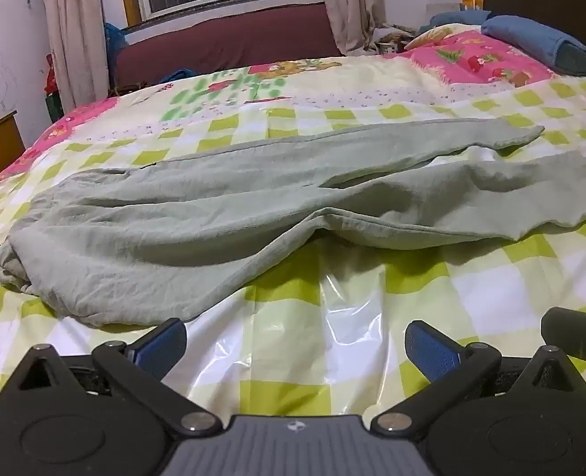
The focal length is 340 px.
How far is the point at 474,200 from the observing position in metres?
0.293

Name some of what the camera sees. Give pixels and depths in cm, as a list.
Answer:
- green-and-white checked plastic sheet [337, 305]: 21.8 cm

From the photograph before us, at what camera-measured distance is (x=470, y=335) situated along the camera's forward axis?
0.591 ft

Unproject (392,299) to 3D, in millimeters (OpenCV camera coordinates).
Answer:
(66, 41, 214)

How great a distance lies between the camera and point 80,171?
0.474 m

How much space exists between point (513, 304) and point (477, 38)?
3.167 feet

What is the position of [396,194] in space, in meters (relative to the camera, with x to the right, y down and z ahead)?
(0.085, -0.036, 0.264)

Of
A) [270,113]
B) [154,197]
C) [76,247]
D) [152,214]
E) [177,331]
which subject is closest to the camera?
[177,331]

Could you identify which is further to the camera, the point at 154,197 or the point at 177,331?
the point at 154,197

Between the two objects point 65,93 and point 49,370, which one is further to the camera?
point 65,93

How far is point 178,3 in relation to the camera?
6.544 feet

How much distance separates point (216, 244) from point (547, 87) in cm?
77.8

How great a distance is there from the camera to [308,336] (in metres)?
0.197

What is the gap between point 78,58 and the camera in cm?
179.8

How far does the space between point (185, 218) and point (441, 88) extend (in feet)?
2.255

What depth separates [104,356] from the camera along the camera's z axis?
8.2cm

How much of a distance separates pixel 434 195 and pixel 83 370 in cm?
28.0

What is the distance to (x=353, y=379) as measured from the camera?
17.6 cm
